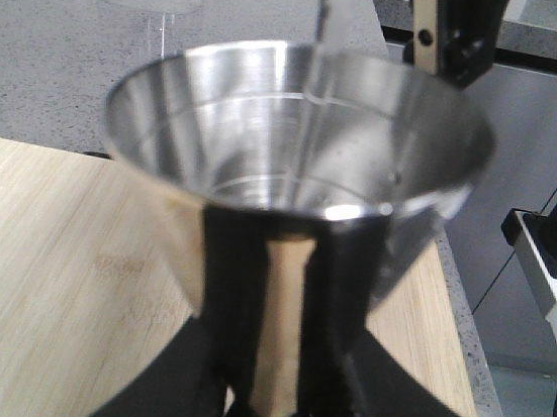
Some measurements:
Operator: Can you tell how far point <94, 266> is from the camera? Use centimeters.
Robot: Somewhere near 21.5 cm.
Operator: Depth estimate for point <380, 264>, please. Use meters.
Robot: I'd estimate 0.065 m.
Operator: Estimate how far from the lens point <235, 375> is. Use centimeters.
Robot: Somewhere near 7.5 cm.
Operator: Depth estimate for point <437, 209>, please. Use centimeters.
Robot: I'd say 6.8 cm.
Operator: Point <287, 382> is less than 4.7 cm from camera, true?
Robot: no
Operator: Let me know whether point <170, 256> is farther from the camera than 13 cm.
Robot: no
